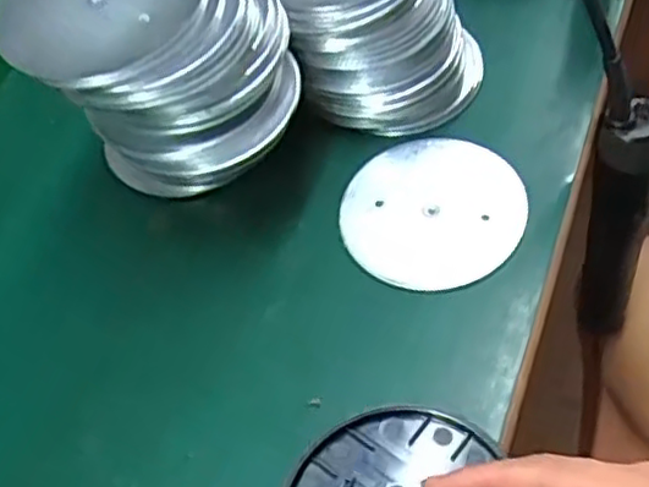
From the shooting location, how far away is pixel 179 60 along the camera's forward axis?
1.171 feet

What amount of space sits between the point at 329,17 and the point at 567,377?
31.8 centimetres

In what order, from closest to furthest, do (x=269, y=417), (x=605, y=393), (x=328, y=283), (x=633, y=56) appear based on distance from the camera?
(x=269, y=417), (x=328, y=283), (x=605, y=393), (x=633, y=56)

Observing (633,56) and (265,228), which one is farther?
(633,56)

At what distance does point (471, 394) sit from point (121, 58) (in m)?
0.208

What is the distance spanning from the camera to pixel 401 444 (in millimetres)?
339

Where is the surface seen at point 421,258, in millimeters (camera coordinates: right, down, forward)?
(48, 8, 395)

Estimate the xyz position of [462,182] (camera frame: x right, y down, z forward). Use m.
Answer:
(0.071, -0.031, 0.411)

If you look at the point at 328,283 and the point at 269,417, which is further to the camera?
the point at 328,283

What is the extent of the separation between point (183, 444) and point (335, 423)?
0.225 ft

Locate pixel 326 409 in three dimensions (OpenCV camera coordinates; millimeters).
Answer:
(1, 73, 354)

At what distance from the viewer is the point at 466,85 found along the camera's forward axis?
456 mm

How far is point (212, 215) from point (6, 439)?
0.143 m

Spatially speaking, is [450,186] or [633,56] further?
[633,56]

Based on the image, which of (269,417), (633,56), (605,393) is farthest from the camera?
(633,56)

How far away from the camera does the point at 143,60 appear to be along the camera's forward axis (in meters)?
0.361

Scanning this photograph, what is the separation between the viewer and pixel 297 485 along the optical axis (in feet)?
1.105

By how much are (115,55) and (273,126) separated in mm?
72

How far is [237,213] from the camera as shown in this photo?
43.4 cm

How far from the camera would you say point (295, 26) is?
0.413 m

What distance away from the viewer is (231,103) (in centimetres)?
37.6

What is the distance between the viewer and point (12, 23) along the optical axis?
38.0 centimetres

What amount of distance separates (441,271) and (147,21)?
0.171 meters
